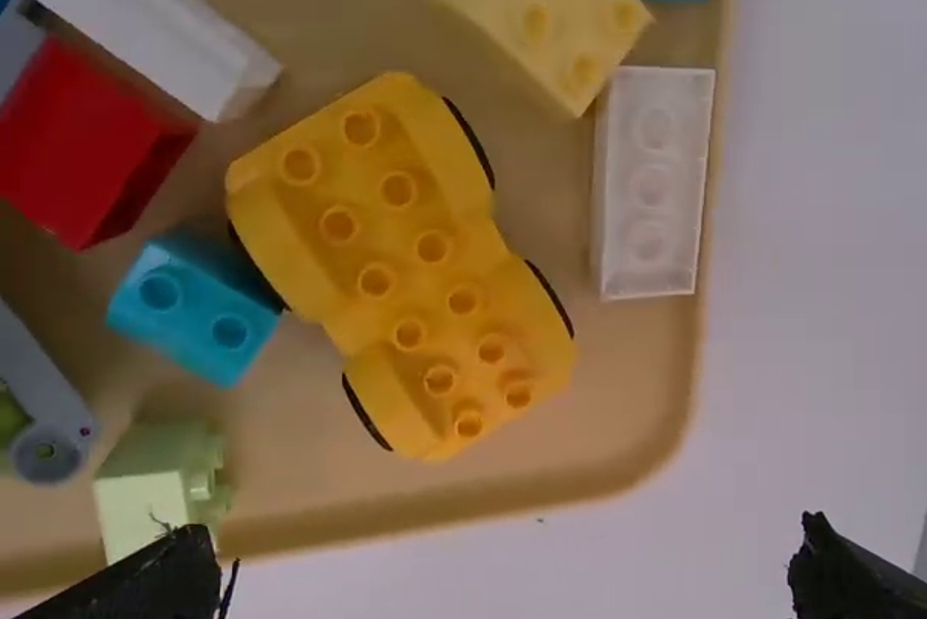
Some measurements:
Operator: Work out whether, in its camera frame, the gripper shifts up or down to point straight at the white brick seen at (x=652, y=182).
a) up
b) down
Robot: a
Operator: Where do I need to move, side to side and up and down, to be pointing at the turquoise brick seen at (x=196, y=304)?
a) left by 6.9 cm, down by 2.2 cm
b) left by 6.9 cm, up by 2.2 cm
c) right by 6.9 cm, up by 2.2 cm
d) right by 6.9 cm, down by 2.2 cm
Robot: b
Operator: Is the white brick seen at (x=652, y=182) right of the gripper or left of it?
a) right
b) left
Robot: a
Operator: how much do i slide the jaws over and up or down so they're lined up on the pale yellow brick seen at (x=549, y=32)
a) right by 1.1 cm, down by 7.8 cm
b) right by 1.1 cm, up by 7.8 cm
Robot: b
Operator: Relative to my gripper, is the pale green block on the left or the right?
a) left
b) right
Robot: a
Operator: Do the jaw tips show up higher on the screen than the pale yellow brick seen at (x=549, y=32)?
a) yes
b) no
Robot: b
